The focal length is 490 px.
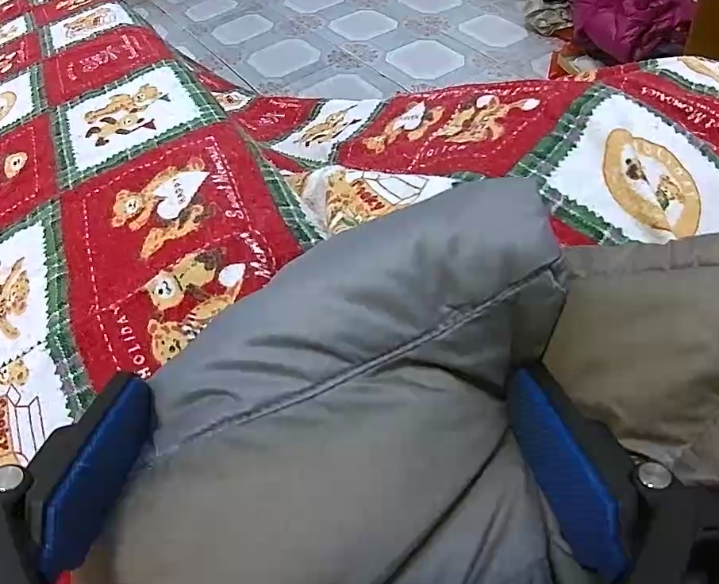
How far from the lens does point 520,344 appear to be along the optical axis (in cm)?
11.4

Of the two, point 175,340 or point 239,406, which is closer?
point 239,406

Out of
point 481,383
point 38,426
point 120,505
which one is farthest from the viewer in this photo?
point 38,426

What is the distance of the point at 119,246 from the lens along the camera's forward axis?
0.182 metres

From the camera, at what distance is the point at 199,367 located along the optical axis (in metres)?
0.110

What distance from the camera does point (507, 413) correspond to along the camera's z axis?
11.2cm

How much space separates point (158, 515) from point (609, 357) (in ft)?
0.352

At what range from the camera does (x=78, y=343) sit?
0.519ft

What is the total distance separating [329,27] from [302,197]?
1.369 meters

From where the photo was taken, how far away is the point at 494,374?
0.366 feet

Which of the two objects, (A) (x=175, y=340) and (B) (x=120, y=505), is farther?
(A) (x=175, y=340)

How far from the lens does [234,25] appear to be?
54.88 inches

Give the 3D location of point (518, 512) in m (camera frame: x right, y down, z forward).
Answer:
(0.033, 0.046, 0.091)

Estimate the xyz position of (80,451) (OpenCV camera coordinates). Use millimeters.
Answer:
(-52, 32, 78)

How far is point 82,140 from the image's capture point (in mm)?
230

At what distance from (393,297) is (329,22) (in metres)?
1.488

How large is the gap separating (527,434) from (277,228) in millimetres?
119

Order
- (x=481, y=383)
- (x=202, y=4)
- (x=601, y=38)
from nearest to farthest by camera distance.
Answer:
(x=481, y=383) < (x=601, y=38) < (x=202, y=4)

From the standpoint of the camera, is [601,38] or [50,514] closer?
[50,514]

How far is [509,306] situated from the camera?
0.108 metres

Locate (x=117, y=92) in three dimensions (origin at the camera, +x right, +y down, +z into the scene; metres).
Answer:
(-0.148, -0.120, 0.255)

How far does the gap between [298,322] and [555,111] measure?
0.153 m
